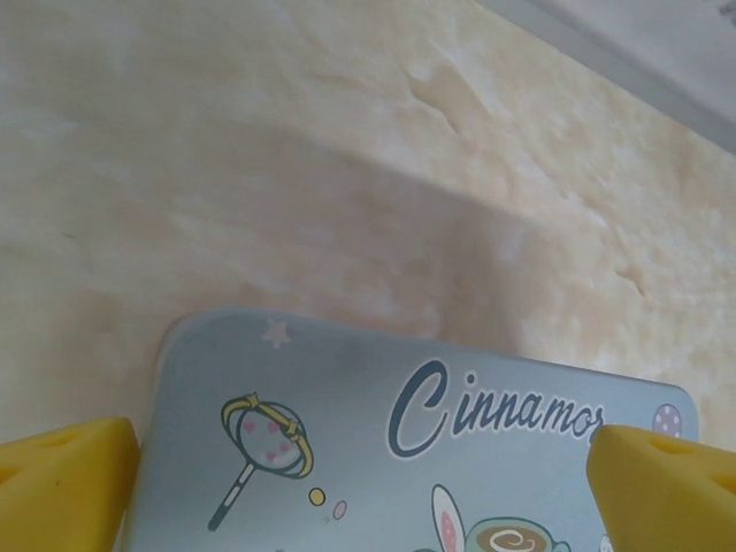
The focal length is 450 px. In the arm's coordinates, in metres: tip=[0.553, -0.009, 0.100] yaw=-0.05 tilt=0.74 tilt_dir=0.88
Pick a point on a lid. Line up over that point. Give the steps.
Lid: at (437, 449)
Spot straight below the gripper: (354, 440)
Error right in the picture ≈ 0.022 m
Error up in the picture ≈ -0.004 m
Picture right, in the arm's axes = (cos(yaw), sin(yaw)) = (cos(-0.05), sin(-0.05)) = (0.999, -0.050)
Picture up, in the arm's axes = (-sin(yaw), cos(yaw)) = (0.050, 0.999)
Move = error right × picture right + error up × picture up = 0.022 × (0.999, -0.050) + (-0.004) × (0.050, 0.999) = (0.022, -0.005) m
Target = tip + move = (0.553, -0.009) + (0.022, -0.005) = (0.575, -0.014) m
Distance to move = √(0.022² + (-0.005)²) = 0.023 m
Lined up already (within 0.02 m)? 0.023 ≥ 0.02, so no
